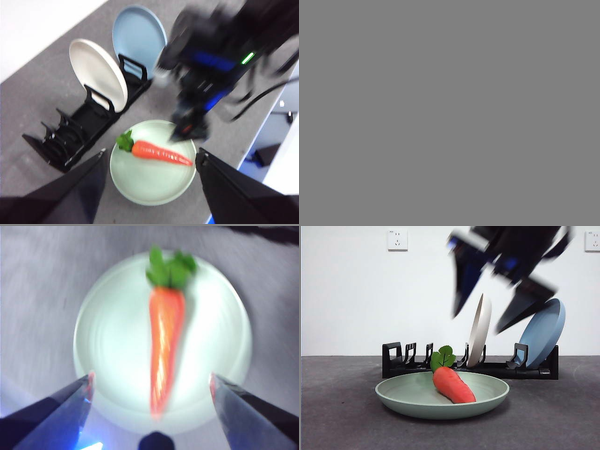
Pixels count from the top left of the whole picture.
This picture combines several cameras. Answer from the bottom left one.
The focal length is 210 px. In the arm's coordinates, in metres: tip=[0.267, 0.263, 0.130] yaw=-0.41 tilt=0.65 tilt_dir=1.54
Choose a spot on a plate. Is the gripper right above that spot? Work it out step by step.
Plate: pixel (112, 338)
Spot straight below the gripper: (180, 382)
Error right in the image ≈ -0.089 m
Error up in the image ≈ 0.056 m
Image right, in the arm's axes = (cos(yaw), sin(yaw)) = (cos(-0.41), sin(-0.41)) = (0.917, -0.399)
Image up, in the arm's axes = (-sin(yaw), cos(yaw)) = (0.399, 0.917)
Move = error right × image right + error up × image up = -0.089 × (0.917, -0.399) + 0.056 × (0.399, 0.917) = (-0.059, 0.087) m
Goal = tip + move = (0.267, 0.263) + (-0.059, 0.087) = (0.208, 0.350) m
Length of the move = √((-0.059)² + 0.087²) = 0.105 m
Lined up (within 0.02 m)? 0.105 ≥ 0.02, so no
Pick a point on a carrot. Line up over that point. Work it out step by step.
Carrot: pixel (166, 329)
Spot straight below the gripper: (180, 382)
Error right in the image ≈ -0.008 m
Error up in the image ≈ 0.054 m
Image right, in the arm's axes = (cos(yaw), sin(yaw)) = (cos(-0.41), sin(-0.41)) = (0.917, -0.399)
Image up, in the arm's axes = (-sin(yaw), cos(yaw)) = (0.399, 0.917)
Move = error right × image right + error up × image up = -0.008 × (0.917, -0.399) + 0.054 × (0.399, 0.917) = (0.014, 0.053) m
Goal = tip + move = (0.267, 0.263) + (0.014, 0.053) = (0.281, 0.316) m
Length of the move = √(0.014² + 0.053²) = 0.055 m
Already lined up (within 0.02 m)? 0.055 ≥ 0.02, so no
